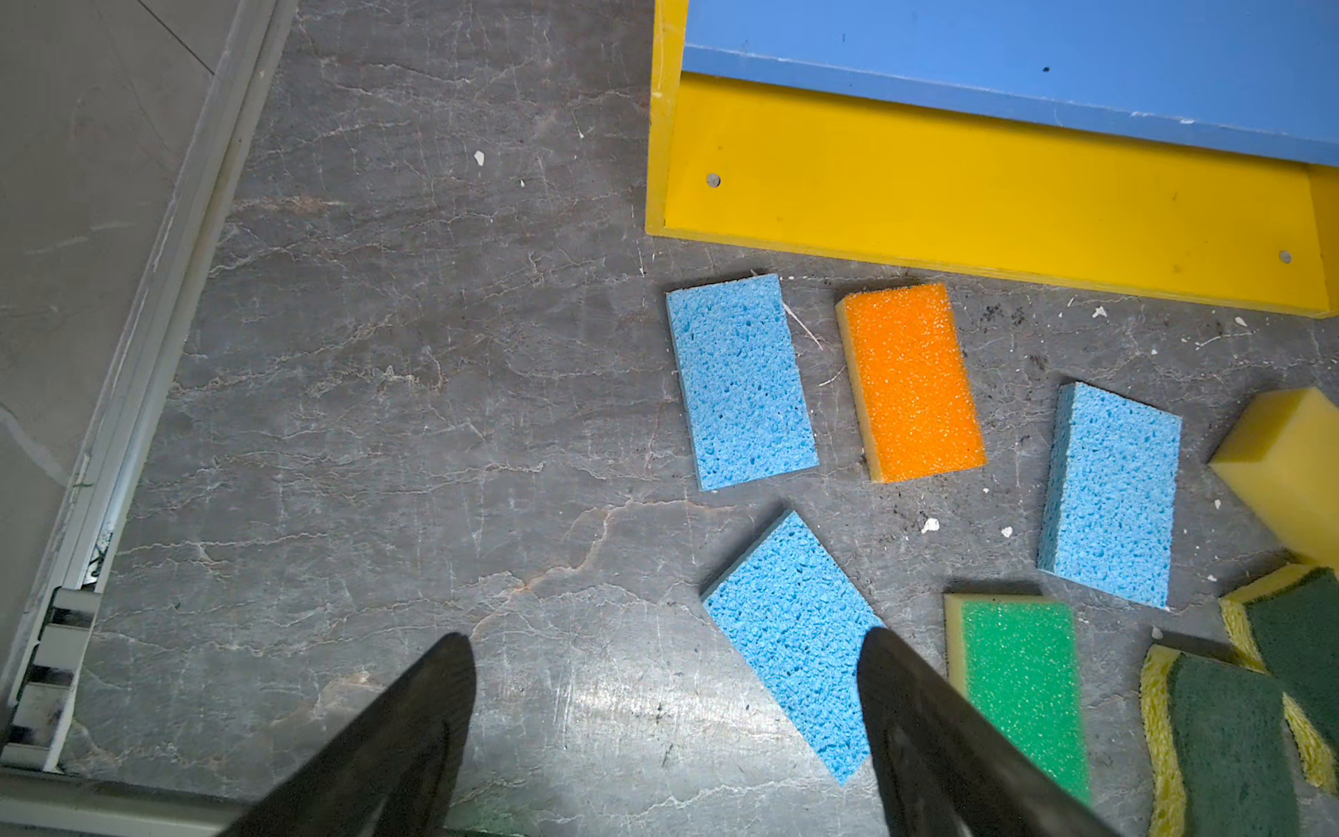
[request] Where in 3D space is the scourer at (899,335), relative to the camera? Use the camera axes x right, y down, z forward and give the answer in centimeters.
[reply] (15.0, -3.8, 30.1)
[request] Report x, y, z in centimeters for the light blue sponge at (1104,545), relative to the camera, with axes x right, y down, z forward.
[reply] (27.6, 8.7, 29.4)
